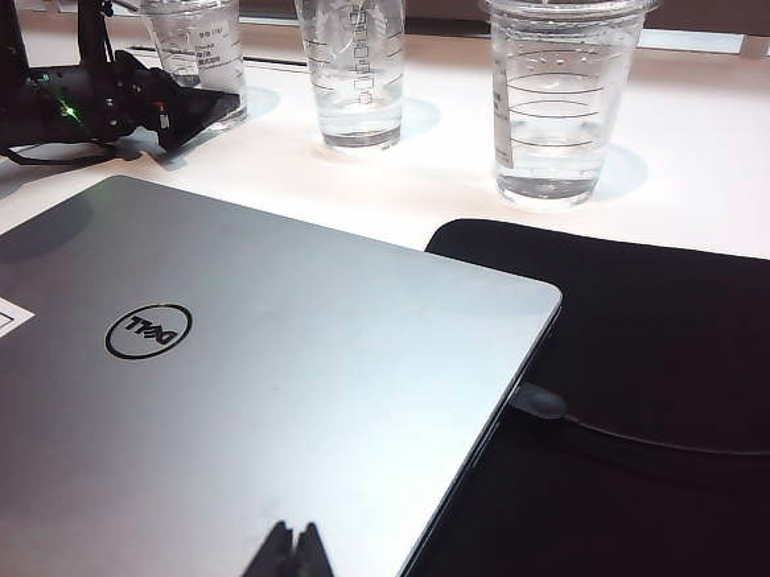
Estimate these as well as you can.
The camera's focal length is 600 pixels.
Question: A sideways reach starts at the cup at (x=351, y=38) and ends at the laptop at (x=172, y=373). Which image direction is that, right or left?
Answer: left

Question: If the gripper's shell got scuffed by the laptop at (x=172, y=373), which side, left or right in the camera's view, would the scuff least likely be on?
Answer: right

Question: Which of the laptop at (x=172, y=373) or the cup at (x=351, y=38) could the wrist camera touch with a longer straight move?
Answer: the cup

